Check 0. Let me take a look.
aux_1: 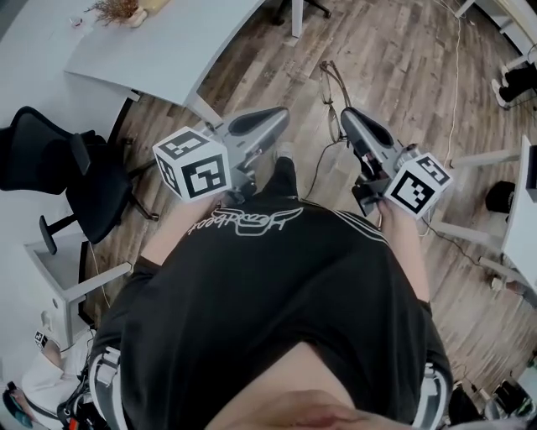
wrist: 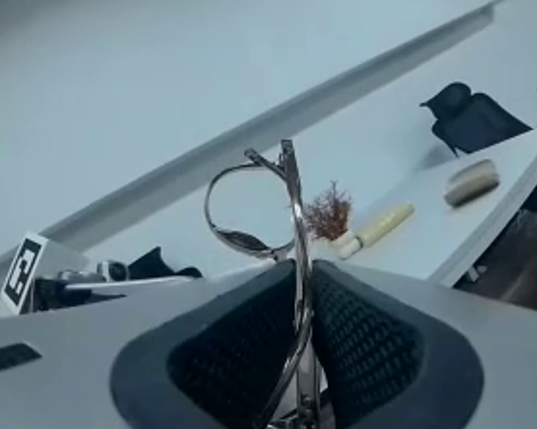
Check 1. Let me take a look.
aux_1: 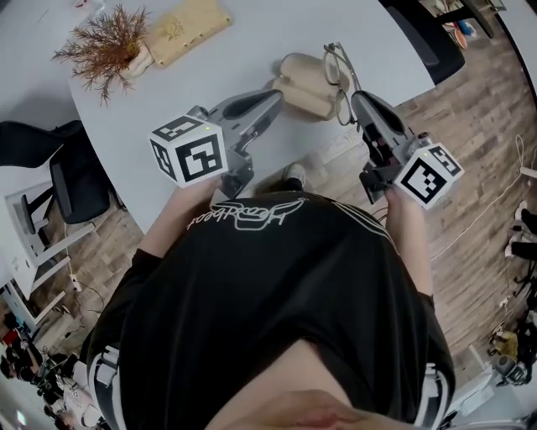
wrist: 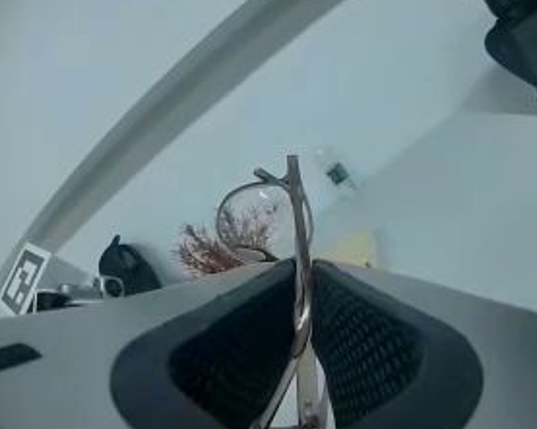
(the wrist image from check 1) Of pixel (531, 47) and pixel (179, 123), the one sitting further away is pixel (179, 123).
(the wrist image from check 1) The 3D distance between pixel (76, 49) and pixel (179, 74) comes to 0.48 m.
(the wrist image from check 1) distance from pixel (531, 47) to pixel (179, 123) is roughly 1.16 m
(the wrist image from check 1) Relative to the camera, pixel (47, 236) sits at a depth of 1.46 m.
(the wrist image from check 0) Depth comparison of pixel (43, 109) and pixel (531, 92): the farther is pixel (531, 92).
